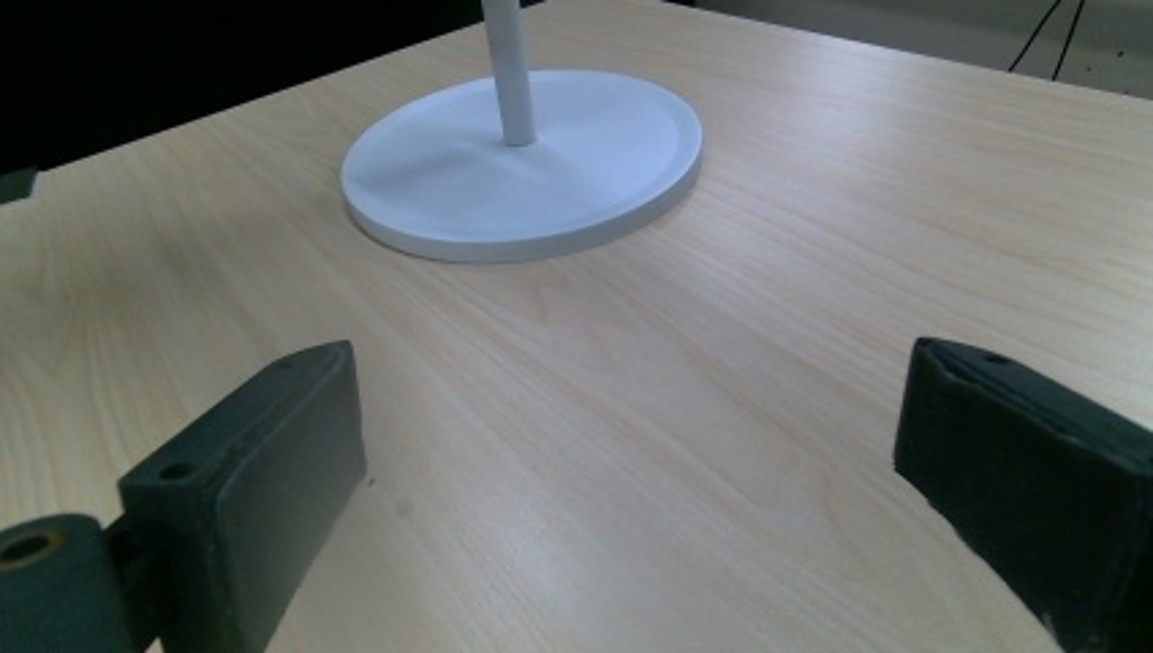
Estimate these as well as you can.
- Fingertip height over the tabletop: 84 mm
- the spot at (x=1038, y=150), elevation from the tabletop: 0 mm
